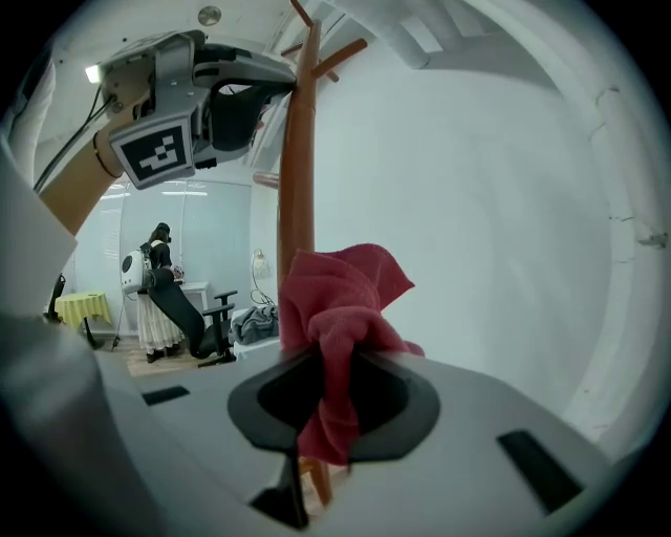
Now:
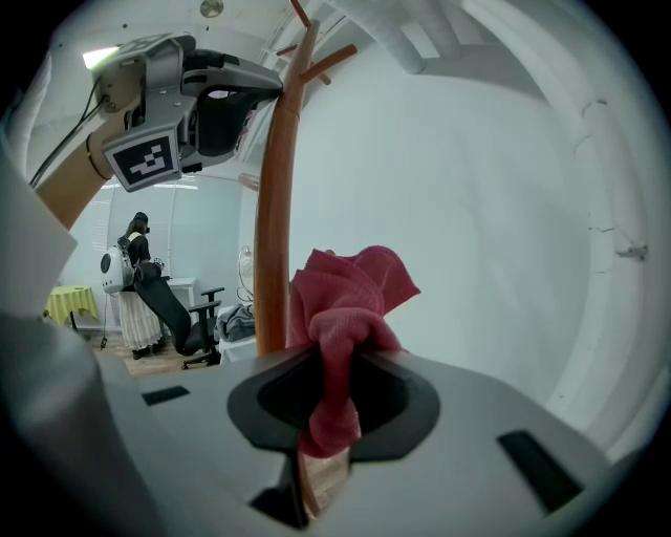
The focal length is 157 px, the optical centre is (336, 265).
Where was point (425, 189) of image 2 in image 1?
[437, 185]
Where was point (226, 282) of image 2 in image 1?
[240, 285]
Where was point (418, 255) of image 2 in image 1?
[434, 252]
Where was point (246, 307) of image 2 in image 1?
[261, 310]
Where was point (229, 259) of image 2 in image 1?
[241, 263]
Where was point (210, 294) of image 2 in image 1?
[223, 297]
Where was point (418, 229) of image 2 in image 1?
[433, 225]
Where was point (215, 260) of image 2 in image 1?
[227, 264]
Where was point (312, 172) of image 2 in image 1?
[321, 173]
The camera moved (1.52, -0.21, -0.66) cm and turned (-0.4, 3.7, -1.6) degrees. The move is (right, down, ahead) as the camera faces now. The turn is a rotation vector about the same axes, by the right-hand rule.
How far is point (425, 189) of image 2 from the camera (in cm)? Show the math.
In image 1: (437, 185)
Lens distortion: too large to triangulate
Depth: about 49.2 cm
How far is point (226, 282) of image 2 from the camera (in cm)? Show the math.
In image 1: (240, 285)
Lens distortion: too large to triangulate
Depth: about 205.5 cm
